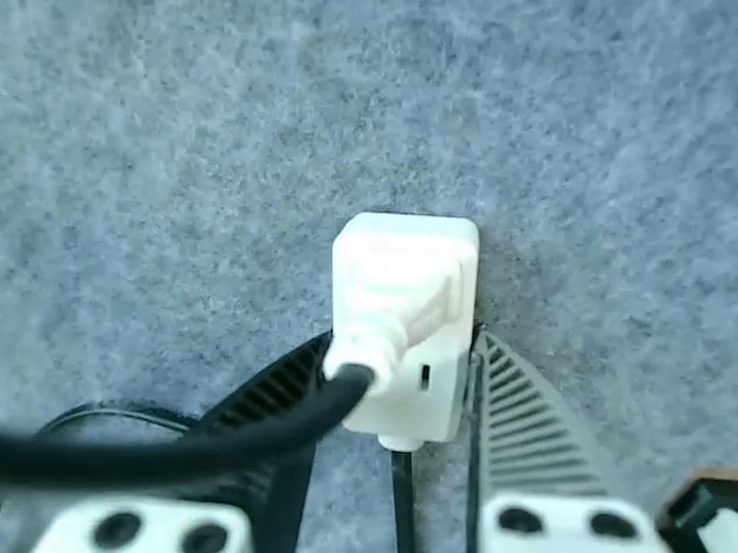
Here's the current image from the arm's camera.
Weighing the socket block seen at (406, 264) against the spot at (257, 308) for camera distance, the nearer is the socket block seen at (406, 264).
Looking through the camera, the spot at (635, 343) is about 12.2 centimetres away.
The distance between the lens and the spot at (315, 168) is 12.4 centimetres.
